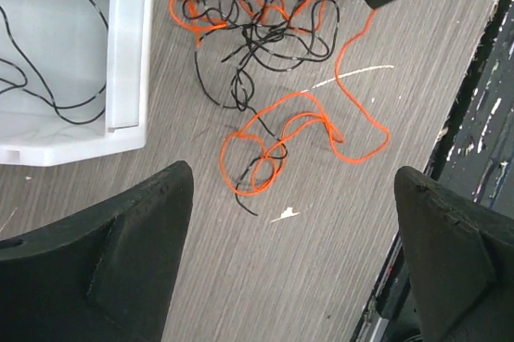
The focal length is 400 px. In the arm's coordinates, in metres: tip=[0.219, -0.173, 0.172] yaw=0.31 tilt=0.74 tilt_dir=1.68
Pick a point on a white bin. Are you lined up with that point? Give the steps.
White bin: at (13, 132)
Spot straight below the gripper: (257, 115)
Offset right in the picture: about -0.140 m
Offset up in the picture: about 0.002 m
Picture right, in the arm's axes = (cos(yaw), sin(yaw)) = (cos(0.31), sin(0.31)) = (0.952, 0.305)
Picture up, in the arm's axes = (-sin(yaw), cos(yaw)) = (-0.305, 0.952)
Move = offset right * picture right + offset up * picture up = -0.140 * (0.952, 0.305) + 0.002 * (-0.305, 0.952) = (-0.134, -0.041) m
Target = tip + move = (0.219, -0.173) + (-0.134, -0.041) = (0.085, -0.214) m
Distance to move = sqrt((-0.134)^2 + (-0.041)^2) = 0.140 m
Lined up (within 0.02 m)? 0.140 >= 0.02, so no
